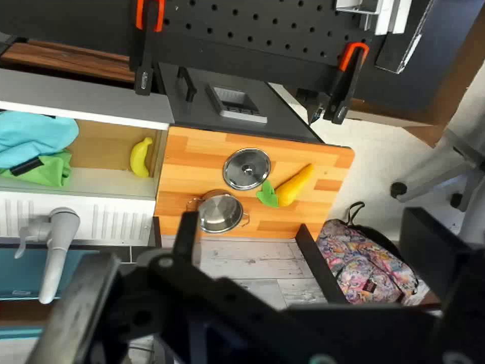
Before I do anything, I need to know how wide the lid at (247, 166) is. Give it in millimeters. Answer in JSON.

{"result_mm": 93}

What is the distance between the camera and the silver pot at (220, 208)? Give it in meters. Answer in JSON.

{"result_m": 0.753}

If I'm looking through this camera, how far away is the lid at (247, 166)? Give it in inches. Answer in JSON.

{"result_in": 28.2}

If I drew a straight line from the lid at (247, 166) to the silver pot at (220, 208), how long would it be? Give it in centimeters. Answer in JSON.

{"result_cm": 10.6}

